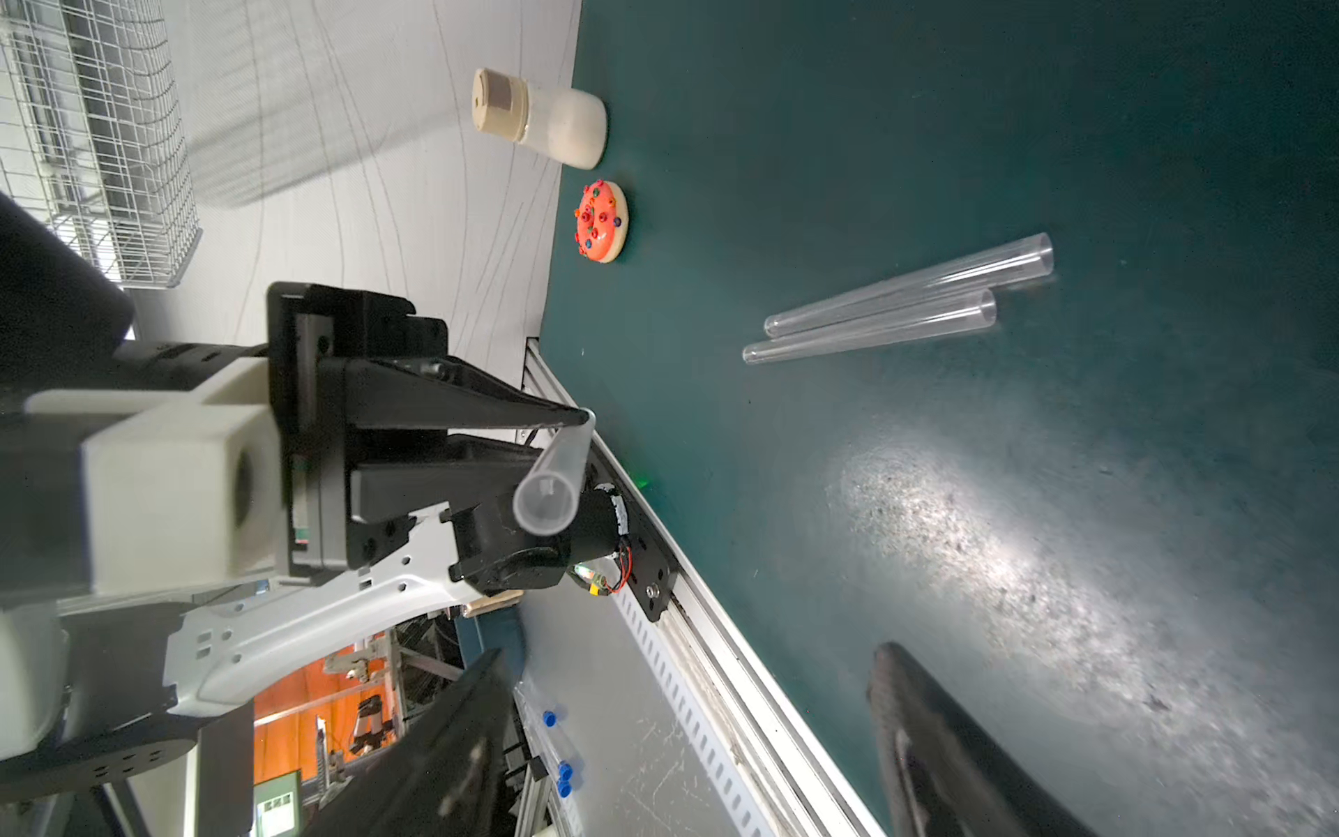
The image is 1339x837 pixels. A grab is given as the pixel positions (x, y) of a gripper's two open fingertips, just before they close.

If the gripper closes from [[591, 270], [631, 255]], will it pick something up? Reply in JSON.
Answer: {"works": false, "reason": "slips"}

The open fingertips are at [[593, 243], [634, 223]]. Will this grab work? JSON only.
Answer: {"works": true}

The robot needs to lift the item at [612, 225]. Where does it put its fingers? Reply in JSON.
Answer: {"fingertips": [[601, 268], [623, 179]]}

